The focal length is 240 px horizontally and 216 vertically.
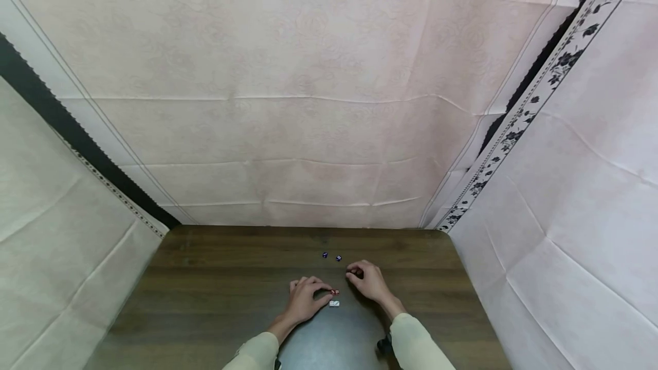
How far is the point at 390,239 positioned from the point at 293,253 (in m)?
0.343

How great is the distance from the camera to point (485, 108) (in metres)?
0.488

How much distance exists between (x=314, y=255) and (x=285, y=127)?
48.1cm

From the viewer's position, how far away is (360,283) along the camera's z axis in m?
0.660

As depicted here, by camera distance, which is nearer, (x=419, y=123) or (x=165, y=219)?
(x=419, y=123)

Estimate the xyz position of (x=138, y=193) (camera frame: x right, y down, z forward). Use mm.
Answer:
(-543, 25, 687)

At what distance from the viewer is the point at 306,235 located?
87.4cm

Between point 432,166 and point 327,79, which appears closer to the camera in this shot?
point 327,79

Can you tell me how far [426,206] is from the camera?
0.833 m

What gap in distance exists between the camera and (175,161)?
590 mm

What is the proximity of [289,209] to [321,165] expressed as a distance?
24.3 cm

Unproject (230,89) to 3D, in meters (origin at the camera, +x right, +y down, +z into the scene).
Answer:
(-0.191, -0.202, 0.465)

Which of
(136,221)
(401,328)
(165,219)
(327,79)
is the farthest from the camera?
(165,219)

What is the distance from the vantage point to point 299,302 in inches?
24.37

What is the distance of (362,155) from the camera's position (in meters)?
0.598

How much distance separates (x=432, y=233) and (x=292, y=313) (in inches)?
22.95

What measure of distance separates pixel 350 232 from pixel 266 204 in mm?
322

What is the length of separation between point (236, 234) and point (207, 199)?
0.617 ft

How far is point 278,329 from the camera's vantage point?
0.551 m

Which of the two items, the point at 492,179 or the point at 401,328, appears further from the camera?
the point at 492,179

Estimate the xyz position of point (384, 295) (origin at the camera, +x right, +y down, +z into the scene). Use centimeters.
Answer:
(13.5, 30.6, 61.1)

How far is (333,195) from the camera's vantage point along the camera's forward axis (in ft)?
2.382

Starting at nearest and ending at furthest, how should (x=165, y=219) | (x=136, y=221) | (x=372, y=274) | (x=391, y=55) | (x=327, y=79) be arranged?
(x=391, y=55), (x=327, y=79), (x=372, y=274), (x=136, y=221), (x=165, y=219)
